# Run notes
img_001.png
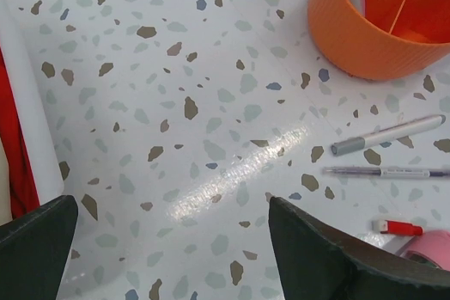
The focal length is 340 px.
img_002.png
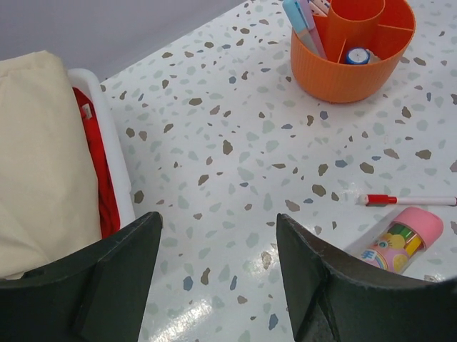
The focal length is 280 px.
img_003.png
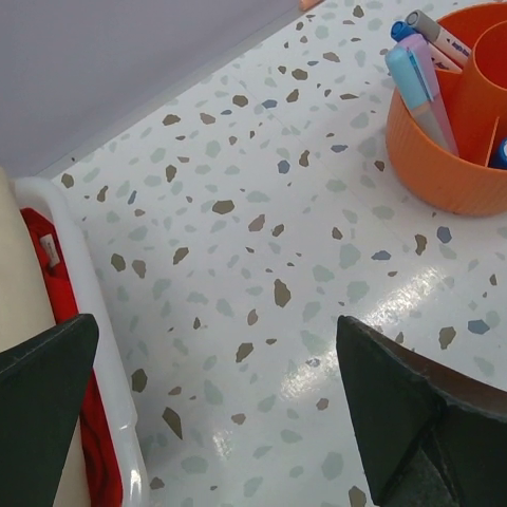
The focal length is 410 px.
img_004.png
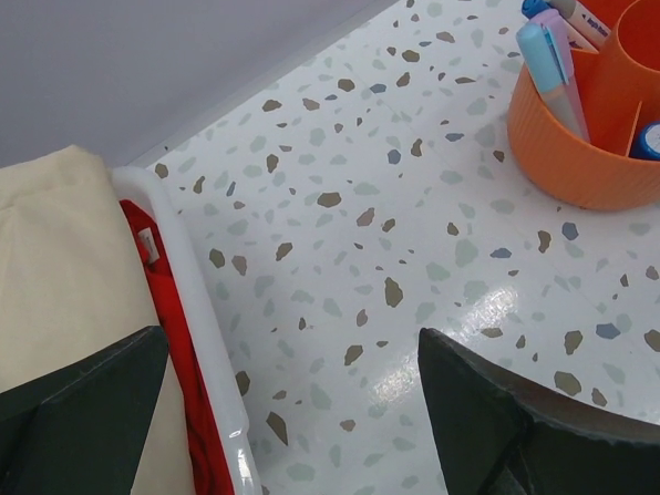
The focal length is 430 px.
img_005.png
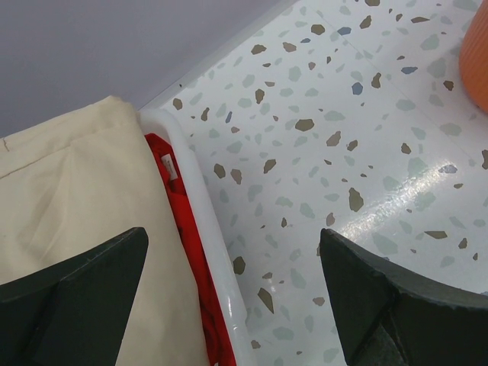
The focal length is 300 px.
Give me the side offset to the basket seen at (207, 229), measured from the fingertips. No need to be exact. Left by 1 in.
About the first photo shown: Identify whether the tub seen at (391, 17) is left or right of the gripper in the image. Right.
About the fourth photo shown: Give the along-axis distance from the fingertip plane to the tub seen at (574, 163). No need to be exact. 6 in.
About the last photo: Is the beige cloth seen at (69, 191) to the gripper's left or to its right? Left.
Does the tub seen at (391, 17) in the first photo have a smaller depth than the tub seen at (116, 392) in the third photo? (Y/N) N.
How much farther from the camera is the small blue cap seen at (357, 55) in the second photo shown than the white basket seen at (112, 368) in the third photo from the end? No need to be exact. 3 in.
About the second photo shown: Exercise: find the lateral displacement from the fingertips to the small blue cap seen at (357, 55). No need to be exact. Right by 6 in.
